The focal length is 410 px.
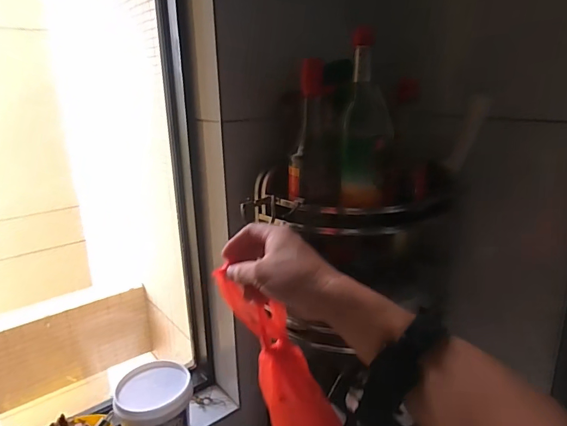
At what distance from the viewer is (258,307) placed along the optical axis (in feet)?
1.48

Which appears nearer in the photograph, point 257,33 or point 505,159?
point 257,33

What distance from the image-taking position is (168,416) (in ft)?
2.29

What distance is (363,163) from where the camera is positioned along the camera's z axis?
1.949ft

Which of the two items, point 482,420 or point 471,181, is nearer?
point 482,420

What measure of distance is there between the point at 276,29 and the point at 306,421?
576mm

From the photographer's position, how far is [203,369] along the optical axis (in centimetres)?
89.7

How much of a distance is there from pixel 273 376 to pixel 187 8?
1.909ft

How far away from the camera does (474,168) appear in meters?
0.88

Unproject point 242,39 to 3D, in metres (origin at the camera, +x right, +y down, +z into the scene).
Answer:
(-0.064, -0.273, 0.646)

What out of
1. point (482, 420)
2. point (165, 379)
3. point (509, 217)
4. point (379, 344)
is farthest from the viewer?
point (509, 217)

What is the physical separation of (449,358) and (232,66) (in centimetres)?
51.7

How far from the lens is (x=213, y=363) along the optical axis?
34.35 inches

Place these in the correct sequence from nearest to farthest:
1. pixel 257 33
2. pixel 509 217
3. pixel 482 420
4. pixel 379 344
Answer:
pixel 482 420 < pixel 379 344 < pixel 257 33 < pixel 509 217

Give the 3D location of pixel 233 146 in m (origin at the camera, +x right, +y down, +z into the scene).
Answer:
(-0.083, -0.110, 0.683)

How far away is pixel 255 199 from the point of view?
669mm

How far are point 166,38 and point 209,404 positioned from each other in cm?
69.8

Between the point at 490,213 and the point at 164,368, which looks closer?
the point at 164,368

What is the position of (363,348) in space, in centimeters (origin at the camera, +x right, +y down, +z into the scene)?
(6.8, 11.7, 35.4)

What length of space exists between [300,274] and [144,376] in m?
0.50

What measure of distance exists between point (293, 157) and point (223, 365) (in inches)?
19.50

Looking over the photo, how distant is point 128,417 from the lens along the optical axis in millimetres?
683

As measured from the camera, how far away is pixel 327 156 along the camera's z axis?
25.72 inches
